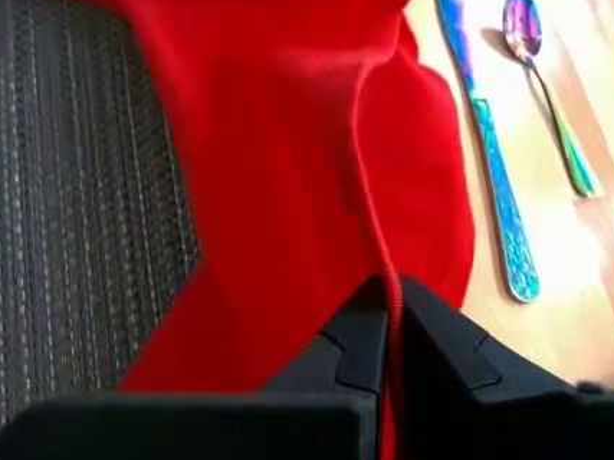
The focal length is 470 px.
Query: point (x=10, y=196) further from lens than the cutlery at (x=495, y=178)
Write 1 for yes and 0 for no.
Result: 0
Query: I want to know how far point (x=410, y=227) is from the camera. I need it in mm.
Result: Looks like 220 millimeters.
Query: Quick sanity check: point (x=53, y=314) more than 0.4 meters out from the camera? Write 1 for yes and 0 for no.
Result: 0
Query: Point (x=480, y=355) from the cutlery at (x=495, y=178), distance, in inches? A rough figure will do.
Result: Around 8 inches.
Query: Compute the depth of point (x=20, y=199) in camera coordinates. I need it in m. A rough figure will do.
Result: Its depth is about 0.20 meters.
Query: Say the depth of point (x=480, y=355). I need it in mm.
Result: It's about 65 millimeters away.
